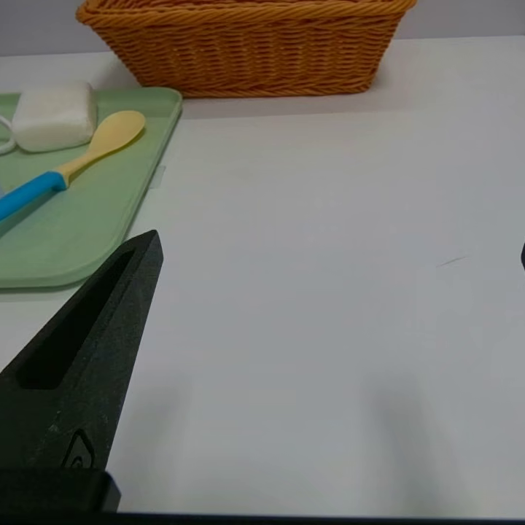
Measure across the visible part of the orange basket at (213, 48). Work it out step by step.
Actual size ~ 24.1 cm
Opposite edges: (111, 48), (386, 48)
Size in pixels = 386 - 111 = 275 px
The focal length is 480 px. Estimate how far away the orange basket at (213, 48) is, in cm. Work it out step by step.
Depth = focal length * actual size / size in pixels = 480 * 24.1 / 275 = 42.1 cm
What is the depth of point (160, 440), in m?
0.197
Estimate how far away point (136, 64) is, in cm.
42.9
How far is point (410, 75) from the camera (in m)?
0.480
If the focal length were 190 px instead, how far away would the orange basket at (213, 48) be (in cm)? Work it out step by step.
Depth = focal length * actual size / size in pixels = 190 * 24.1 / 275 = 16.7 cm
